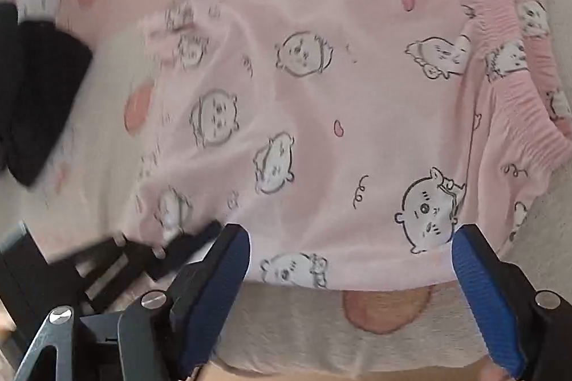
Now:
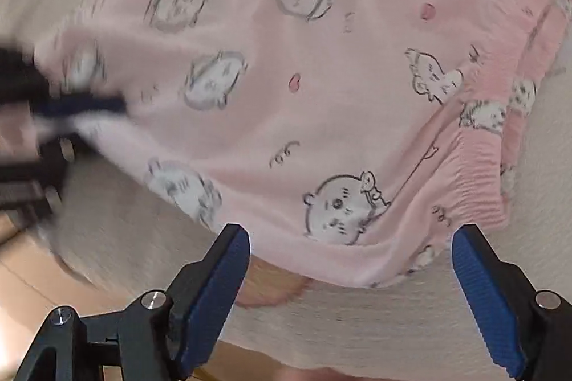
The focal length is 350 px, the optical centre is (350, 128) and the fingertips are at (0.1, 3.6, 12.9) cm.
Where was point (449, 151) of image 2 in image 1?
[491, 110]
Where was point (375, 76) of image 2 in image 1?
[396, 84]
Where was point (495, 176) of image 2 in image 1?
[540, 108]
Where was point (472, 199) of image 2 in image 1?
[531, 141]
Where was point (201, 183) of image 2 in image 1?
[306, 257]
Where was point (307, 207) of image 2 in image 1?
[402, 226]
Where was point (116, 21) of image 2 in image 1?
[177, 160]
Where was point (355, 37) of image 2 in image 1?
[362, 63]
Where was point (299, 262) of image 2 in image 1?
[414, 275]
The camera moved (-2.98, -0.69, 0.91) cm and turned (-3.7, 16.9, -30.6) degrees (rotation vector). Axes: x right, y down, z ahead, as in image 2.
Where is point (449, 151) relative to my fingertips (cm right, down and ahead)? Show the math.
Match in image 1: (491, 110)
Lens distortion: too large to triangulate
Depth ≈ 17.7 cm
Right of the camera ≈ 5.2 cm
Down from the camera ≈ 1.2 cm
Offset = (right, down, depth) - fingertips = (5.2, 1.2, 17.7) - (0.1, 3.6, 12.9) = (5.1, -2.4, 4.8) cm
Between the fingers? no
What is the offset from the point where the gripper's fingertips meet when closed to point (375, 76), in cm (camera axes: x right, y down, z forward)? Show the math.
Match in image 1: (396, 84)
Lens distortion: small
Corrected for the turn = (396, 84) rotated by (3.7, -16.9, 30.6) degrees = (319, 65)
Shift in x = 319 - 375 = -56 px
Pixels from centre = 319 - 350 = -31 px
Depth = (focal length × move right - pixels from centre × move ahead) / shift = (350 × (-2.98) - (-31) × 0.91) / (-56) = (-1043 - (-28.21)) / (-56) = -1014.79 / (-56) = 18.1 cm
Right of the camera = (x - centre x) × depth / focal length = (375 - 350) × 18.1 / 350 = 1.3 cm
Down from the camera = (y - centre y) × depth / focal length = (76 - 128) × 18.1 / 350 = -2.7 cm
Offset = (right, down, depth) - fingertips = (1.3, -2.7, 18.1) - (0.1, 3.6, 12.9) = (1.2, -6.3, 5.2) cm
Between the fingers? no
